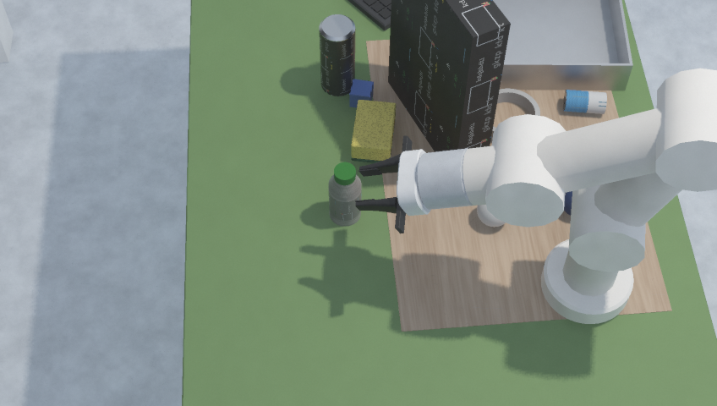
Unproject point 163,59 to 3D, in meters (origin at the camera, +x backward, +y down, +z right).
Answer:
(-2.763, -0.353, -0.480)

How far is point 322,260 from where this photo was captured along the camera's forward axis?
157.2 centimetres

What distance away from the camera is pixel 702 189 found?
4.087 feet

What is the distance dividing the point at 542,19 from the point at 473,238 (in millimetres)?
439

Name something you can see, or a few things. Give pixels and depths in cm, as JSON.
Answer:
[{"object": "bottle", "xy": [344, 194], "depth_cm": 154.1}, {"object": "sponge", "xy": [373, 131], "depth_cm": 164.9}]

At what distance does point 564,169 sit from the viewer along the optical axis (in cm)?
129.2

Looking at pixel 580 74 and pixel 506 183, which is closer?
pixel 506 183

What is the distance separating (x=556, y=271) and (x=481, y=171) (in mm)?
255

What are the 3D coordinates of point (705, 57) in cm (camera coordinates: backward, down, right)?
(-277.7, -36.1, 85.8)

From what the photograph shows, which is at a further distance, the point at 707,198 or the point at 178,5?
the point at 178,5

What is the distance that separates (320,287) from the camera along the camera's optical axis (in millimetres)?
1547

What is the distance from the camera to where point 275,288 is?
1.546m

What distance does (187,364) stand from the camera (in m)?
1.481

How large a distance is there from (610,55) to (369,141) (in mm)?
434

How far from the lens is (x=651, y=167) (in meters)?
1.250

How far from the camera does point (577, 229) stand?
137.1cm

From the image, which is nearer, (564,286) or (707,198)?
(564,286)

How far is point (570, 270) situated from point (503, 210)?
7.79 inches
